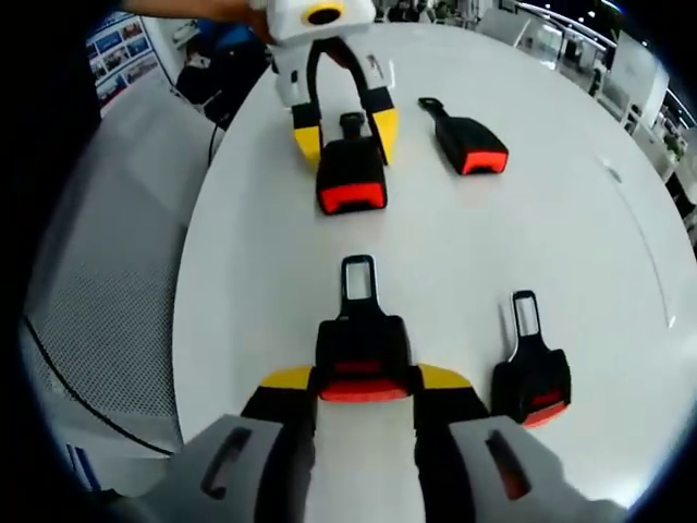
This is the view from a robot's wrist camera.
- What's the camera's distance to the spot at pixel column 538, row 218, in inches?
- 6.0 in
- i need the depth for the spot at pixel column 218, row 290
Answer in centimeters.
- 16.5 cm
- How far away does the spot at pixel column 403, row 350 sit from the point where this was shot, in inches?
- 4.5 in
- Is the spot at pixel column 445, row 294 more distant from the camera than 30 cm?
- no
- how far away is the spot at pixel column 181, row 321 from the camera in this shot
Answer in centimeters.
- 15.8 cm
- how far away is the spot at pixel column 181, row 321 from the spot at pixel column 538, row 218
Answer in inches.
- 13.0 in
